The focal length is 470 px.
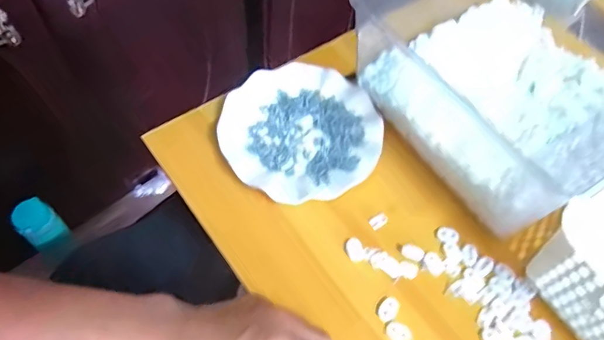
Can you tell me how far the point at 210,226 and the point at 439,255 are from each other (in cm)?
24.8

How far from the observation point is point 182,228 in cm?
57.9

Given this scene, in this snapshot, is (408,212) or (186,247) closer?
(408,212)

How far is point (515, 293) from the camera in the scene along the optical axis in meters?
0.465

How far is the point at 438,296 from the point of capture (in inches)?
18.23

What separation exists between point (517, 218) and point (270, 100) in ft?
0.993

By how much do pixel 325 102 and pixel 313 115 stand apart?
0.071 ft

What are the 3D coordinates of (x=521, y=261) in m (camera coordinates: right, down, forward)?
(0.228, 0.095, 0.486)

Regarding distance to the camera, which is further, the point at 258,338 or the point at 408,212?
the point at 408,212

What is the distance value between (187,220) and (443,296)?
31.3cm

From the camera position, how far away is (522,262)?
486 millimetres

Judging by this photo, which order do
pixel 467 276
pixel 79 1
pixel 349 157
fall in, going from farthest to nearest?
pixel 79 1
pixel 349 157
pixel 467 276

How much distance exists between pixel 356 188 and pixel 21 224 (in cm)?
58.5

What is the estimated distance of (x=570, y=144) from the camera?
20.43 inches

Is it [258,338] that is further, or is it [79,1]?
[79,1]

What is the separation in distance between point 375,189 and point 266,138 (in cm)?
13.9

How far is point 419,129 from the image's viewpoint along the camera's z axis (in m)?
0.505

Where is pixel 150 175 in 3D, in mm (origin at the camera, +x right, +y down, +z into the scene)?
(-335, 12, 1035)

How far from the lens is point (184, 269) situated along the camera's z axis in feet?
1.874

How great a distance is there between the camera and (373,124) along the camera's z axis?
0.546 m

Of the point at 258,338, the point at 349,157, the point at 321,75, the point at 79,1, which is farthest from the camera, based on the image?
the point at 79,1

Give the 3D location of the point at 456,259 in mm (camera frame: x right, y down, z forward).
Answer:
(160, 93, 482)

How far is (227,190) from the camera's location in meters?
0.515
